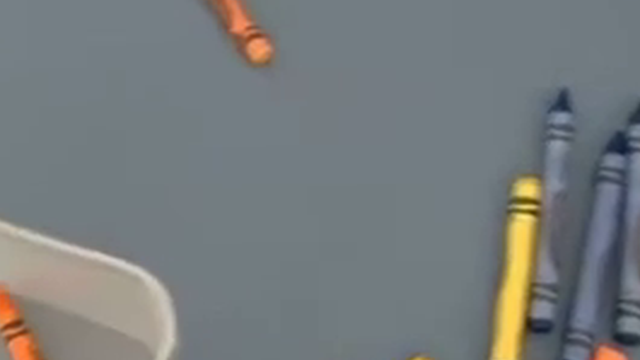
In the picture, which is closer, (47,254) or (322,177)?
(47,254)

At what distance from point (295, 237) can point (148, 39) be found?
0.10 metres

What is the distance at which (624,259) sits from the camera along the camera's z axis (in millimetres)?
285

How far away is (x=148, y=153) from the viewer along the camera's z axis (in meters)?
0.30

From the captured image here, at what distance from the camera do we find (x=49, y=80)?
310 mm

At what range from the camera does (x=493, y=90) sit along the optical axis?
0.32 metres

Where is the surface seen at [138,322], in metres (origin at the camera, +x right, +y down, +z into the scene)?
(-0.061, 0.048, 0.255)

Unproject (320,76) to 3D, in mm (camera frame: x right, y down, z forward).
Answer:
(-2, -40, 317)

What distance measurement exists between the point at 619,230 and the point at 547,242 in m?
0.03

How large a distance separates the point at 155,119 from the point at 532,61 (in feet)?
0.47

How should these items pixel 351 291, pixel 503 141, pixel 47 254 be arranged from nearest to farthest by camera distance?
pixel 47 254
pixel 351 291
pixel 503 141

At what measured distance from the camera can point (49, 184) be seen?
0.953 ft

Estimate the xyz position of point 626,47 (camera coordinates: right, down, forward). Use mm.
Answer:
(112, -48, 328)

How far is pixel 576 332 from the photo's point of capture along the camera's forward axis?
27.3cm

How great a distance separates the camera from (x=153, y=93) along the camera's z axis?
310mm

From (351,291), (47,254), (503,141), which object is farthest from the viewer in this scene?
(503,141)

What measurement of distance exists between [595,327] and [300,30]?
155 mm

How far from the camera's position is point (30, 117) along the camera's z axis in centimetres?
30.2

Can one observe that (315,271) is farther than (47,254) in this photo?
Yes

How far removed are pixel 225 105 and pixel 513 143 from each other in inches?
4.23

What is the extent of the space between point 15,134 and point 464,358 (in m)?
0.19

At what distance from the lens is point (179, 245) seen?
283 mm

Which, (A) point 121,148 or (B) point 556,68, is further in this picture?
(B) point 556,68
